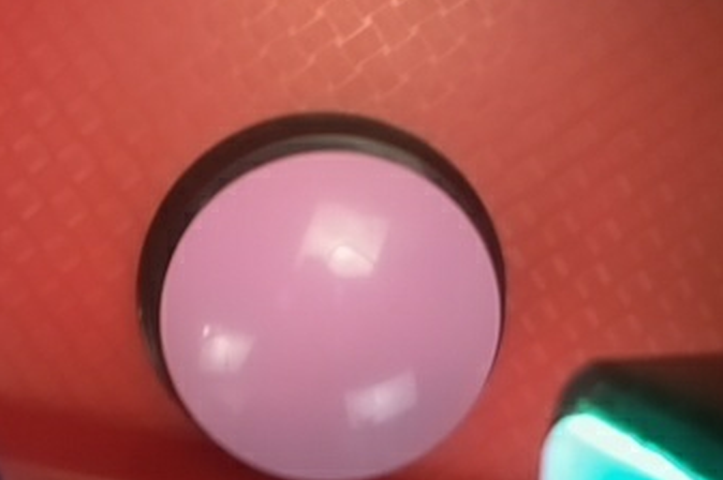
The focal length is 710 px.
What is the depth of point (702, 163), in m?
0.177
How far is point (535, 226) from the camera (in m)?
0.178
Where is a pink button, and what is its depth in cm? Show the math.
Position in the image: (333, 288)
Edge pixels: (159, 316), (500, 316)
Size in the image = 500 − 159 = 341 px
Real size ≈ 7.0 cm
Distance from the camera = focal length × real size / size in the image = 710 × 7.0 / 341 = 14.6 cm
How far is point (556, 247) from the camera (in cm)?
17.8
